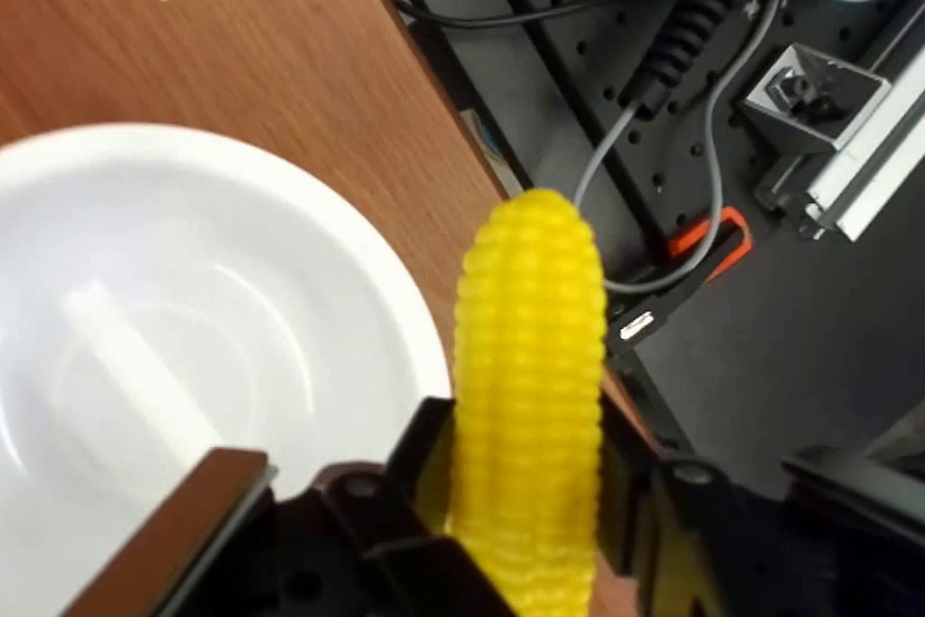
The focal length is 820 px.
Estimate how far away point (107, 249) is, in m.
0.312
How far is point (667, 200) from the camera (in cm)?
41.5
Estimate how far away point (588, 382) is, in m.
0.152
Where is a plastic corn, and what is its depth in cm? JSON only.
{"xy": [530, 322], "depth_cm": 15.0}
